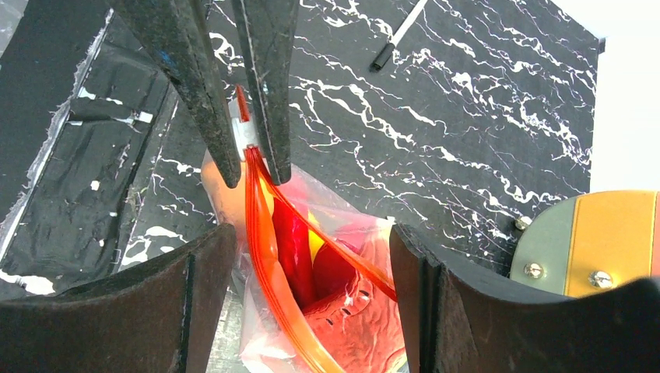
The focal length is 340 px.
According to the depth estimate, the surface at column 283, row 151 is 10.1 cm from the camera.
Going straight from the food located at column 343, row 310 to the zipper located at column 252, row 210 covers 11.0 cm.
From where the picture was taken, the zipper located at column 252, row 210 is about 12.2 cm away.
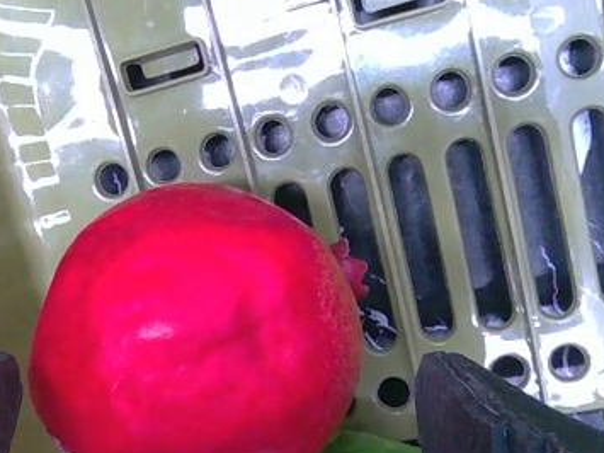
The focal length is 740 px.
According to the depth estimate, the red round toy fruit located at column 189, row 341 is 13.8 cm from the camera.
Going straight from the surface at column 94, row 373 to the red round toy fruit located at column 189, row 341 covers 2.0 cm.
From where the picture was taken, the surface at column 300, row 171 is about 20.2 cm away.
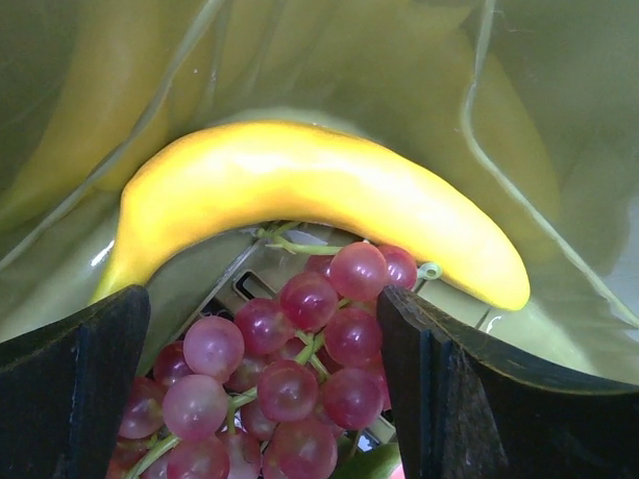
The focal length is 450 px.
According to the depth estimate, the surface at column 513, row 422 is 6.7 cm from the camera.
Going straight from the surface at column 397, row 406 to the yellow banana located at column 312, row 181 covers 7.0 cm.
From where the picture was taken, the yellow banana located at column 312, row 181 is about 14.0 cm away.
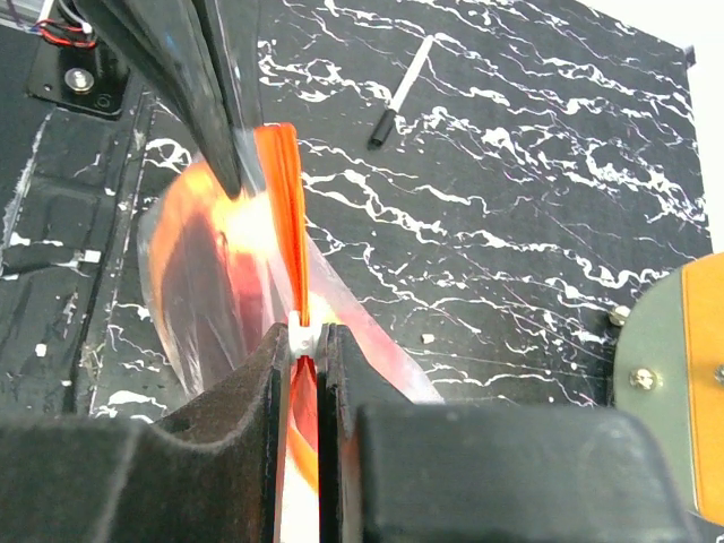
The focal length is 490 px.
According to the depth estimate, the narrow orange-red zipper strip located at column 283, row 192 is 13.9 cm from the camera.
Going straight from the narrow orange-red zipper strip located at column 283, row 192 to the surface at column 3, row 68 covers 36.1 cm.
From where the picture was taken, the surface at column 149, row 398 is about 34.6 cm away.
